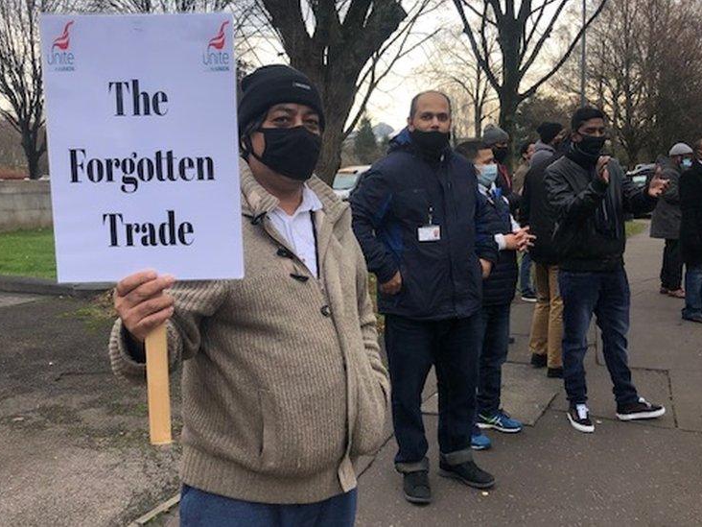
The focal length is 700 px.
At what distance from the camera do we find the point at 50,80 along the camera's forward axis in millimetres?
1438

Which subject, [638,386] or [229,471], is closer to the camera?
[229,471]

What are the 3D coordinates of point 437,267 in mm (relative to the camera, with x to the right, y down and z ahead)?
(433, 19, 3508)

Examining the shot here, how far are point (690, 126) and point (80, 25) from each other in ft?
151

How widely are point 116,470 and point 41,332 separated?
386cm

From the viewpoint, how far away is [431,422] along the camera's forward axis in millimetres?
4730

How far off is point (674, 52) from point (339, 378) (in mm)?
42812

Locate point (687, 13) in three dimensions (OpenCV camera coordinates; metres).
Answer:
(18.36, -13.62, 38.44)

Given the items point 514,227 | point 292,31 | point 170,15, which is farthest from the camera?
point 292,31

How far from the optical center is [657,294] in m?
9.27

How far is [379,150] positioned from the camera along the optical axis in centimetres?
6197

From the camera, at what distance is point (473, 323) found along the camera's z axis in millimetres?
3648

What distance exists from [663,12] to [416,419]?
4099 centimetres

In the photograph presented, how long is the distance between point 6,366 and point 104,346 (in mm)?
912

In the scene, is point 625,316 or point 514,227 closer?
point 625,316

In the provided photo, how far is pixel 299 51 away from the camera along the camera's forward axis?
8125 mm

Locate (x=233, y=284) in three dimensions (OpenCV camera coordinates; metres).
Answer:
(-0.28, 0.05, 1.68)

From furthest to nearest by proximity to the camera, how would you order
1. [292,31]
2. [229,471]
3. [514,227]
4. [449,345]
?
[292,31]
[514,227]
[449,345]
[229,471]

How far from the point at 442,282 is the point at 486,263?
53 cm

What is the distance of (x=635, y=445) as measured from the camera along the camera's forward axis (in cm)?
427

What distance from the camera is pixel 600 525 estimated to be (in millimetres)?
3334

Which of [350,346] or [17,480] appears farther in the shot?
[17,480]

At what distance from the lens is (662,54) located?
38876mm
